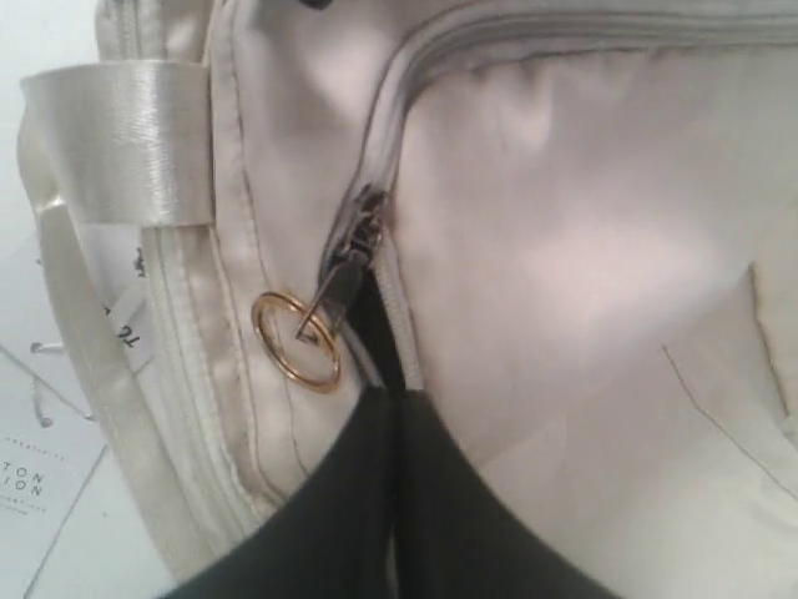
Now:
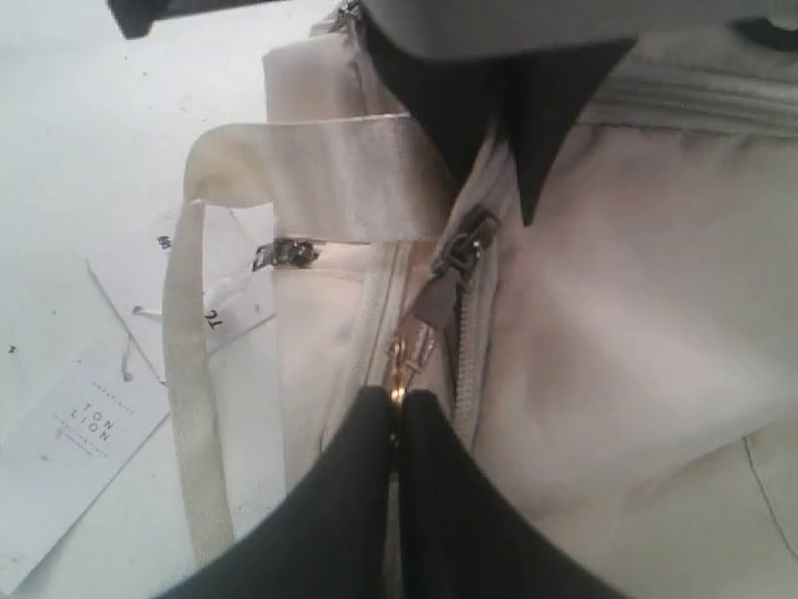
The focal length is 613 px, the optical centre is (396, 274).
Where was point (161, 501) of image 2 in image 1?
[121, 537]
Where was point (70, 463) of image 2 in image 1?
[4, 529]
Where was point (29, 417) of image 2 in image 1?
out of view
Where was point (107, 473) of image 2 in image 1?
[52, 527]
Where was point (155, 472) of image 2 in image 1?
[106, 511]
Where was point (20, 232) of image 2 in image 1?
out of view
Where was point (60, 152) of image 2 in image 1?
out of view
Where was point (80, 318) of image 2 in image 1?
out of view
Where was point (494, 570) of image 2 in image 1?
on the gripper
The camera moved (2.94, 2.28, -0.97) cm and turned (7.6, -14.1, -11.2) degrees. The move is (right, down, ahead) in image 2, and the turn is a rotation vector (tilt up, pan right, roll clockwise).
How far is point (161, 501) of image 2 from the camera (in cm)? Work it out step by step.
Same point in image 1: (121, 537)
Lens distortion: small
Without the rotation = (121, 537) rotated by (-7.6, 14.1, 11.2) degrees = (225, 567)
Parallax in y = 567 - 501 = 66 px
Pixels from centre = 567 - 274 = 293 px
Depth = (focal length * move down - pixels from centre * move ahead) / parallax = (613 * 2.28 - 293 * (-0.97)) / 66 = (1397.64 - (-284.21)) / 66 = 1681.85 / 66 = 25.5 cm
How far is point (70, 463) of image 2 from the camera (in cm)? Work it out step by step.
Same point in image 1: (4, 529)
Lens distortion: small
Without the rotation = (4, 529) rotated by (-7.6, 14.1, 11.2) degrees = (131, 527)
Parallax in y = 527 - 463 = 64 px
Pixels from centre = 527 - 274 = 253 px
Depth = (focal length * move down - pixels from centre * move ahead) / parallax = (613 * 2.28 - 253 * (-0.97)) / 64 = (1397.64 - (-245.41)) / 64 = 1643.05 / 64 = 25.7 cm
